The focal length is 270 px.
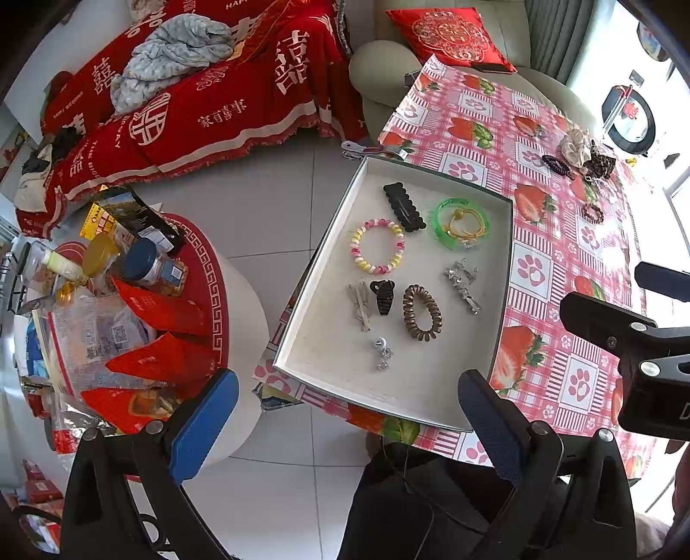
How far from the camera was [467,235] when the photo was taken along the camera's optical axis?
28.6cm

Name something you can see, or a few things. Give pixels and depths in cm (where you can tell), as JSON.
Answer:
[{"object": "brown coil tie", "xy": [421, 311]}, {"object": "silver star clip", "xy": [464, 285], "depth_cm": 28.9}, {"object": "white tray", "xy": [328, 241], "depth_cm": 29.2}, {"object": "small earring", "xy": [382, 351], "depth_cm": 27.3}, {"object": "green bangle", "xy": [460, 223]}, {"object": "black clip", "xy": [403, 206], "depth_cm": 32.0}]

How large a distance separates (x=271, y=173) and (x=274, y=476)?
117.4 cm

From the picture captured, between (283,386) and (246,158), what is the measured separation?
1164 mm

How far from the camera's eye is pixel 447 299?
0.28 metres

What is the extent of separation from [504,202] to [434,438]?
30.4 cm

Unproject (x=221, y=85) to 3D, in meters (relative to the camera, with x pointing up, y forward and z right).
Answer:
(0.798, 0.694, -0.481)

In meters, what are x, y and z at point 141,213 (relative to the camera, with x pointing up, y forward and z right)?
(0.169, 0.409, -0.428)

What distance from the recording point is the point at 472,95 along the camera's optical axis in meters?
0.42

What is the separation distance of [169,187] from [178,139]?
12.60 inches

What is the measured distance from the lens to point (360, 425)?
251mm

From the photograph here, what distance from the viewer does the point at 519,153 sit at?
35.9 centimetres

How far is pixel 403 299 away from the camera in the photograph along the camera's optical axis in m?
0.29

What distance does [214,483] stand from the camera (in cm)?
70.2

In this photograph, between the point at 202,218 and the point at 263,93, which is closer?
the point at 263,93

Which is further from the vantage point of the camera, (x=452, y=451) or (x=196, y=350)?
(x=196, y=350)

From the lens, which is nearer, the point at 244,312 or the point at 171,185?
the point at 244,312

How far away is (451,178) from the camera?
1.003 feet
